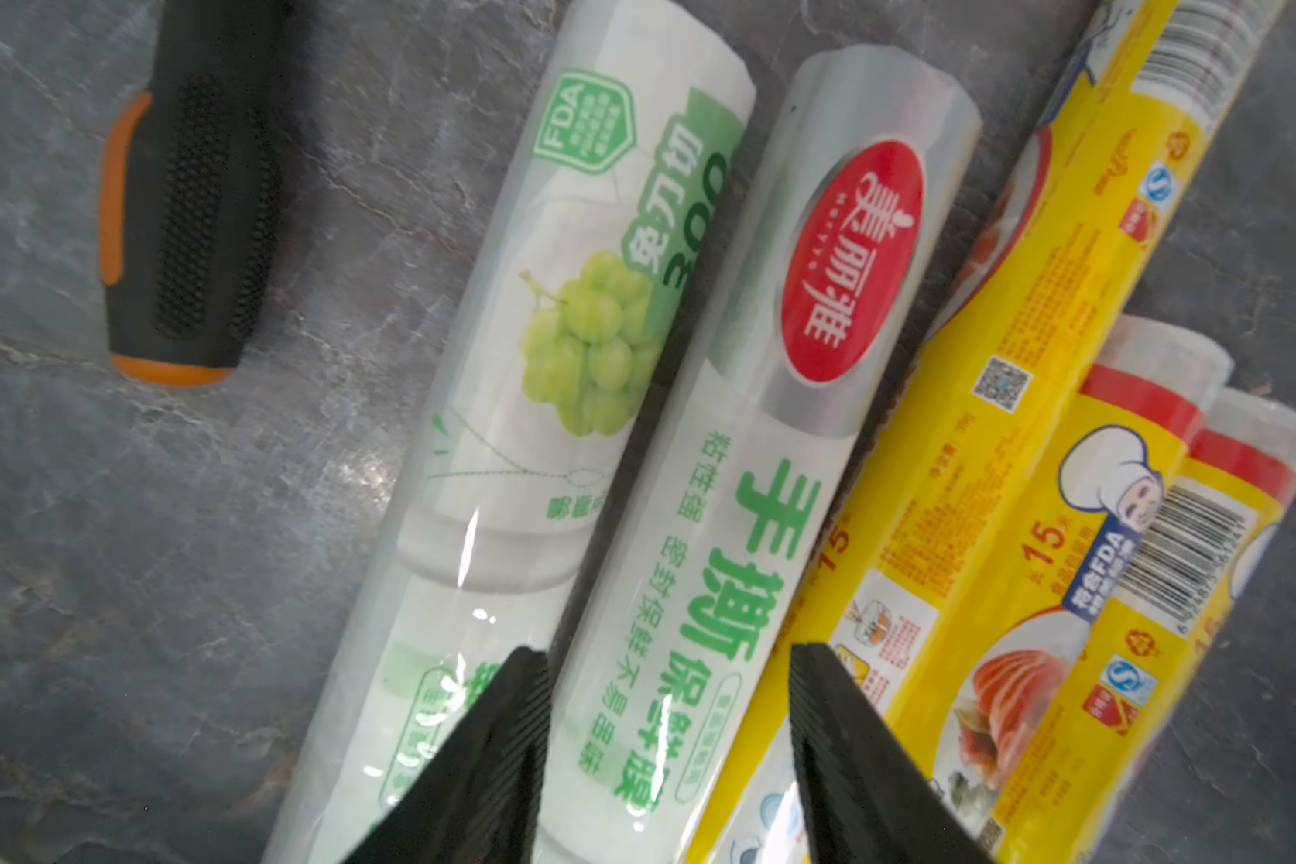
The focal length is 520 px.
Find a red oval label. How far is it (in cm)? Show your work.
Location: (853, 257)
Endpoints: (798, 240), (903, 279)
Apparent span = √((903 − 798)² + (279 − 240)²) = 112 px
Real span ≈ 2.6 cm
Depth = focal length × real span ÷ apparent span = 520 × 2.6 ÷ 112 = 12.1 cm
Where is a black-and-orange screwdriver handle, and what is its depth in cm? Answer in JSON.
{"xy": [183, 200], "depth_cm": 11.2}
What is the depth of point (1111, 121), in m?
0.141
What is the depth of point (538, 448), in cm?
11.1
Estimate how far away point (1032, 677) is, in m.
0.145
